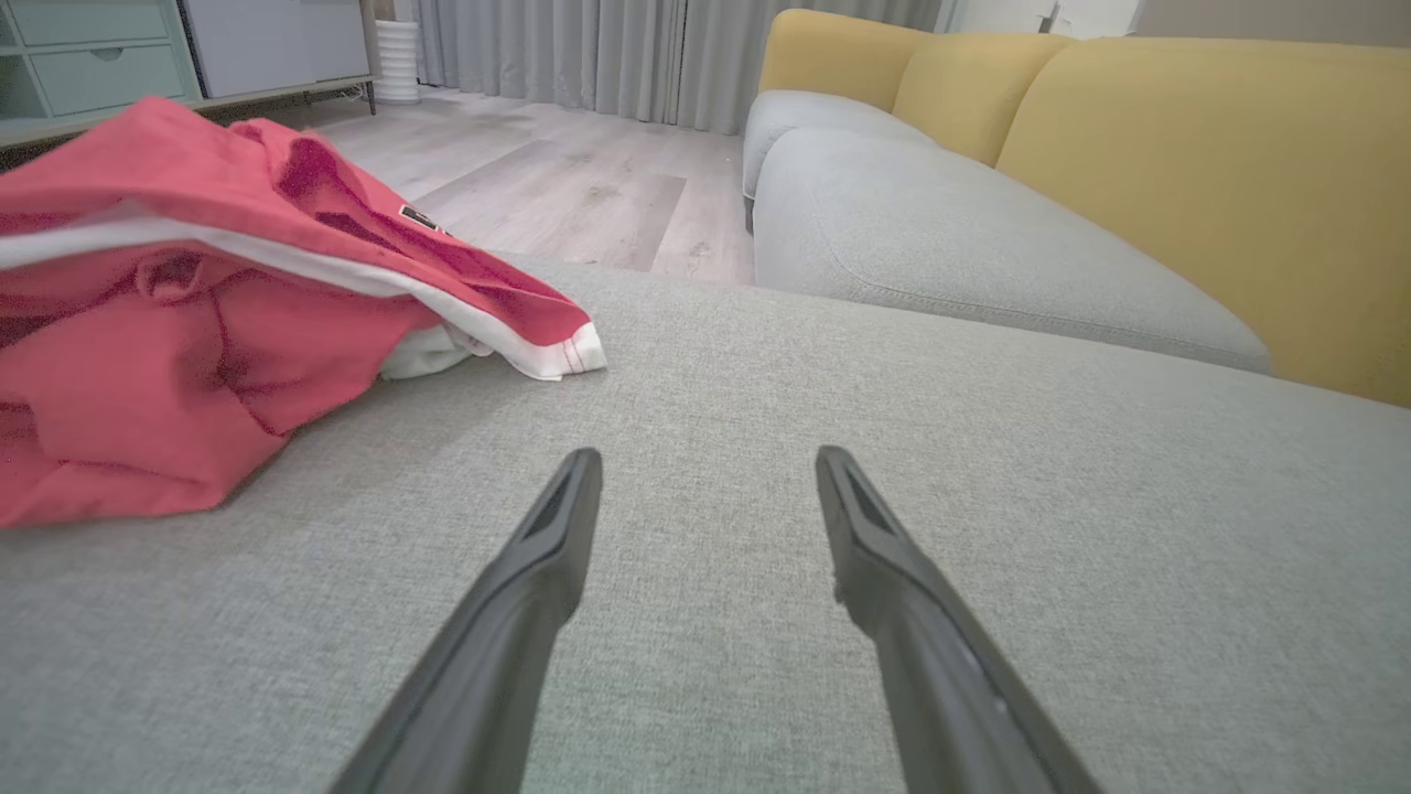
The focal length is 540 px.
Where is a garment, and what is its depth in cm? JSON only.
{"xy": [200, 332], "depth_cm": 16.9}
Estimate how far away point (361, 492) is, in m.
0.18
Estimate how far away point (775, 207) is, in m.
1.05
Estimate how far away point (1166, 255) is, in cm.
83.5
